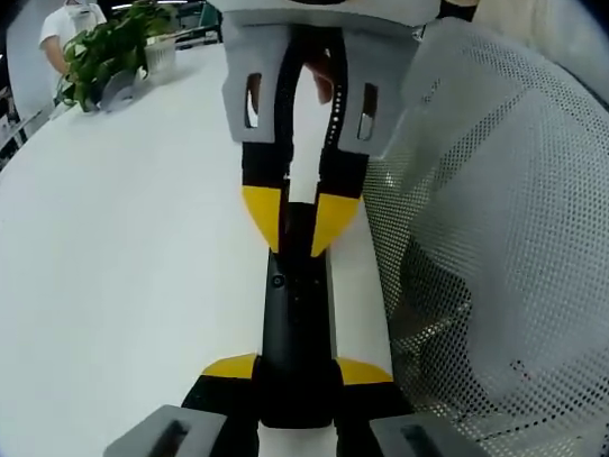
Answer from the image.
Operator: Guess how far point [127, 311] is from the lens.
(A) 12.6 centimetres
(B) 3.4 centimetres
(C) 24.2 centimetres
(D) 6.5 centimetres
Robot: A
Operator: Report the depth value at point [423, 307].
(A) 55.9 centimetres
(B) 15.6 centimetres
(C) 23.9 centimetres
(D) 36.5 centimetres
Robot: B
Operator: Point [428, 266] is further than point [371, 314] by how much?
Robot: 2.2 centimetres.
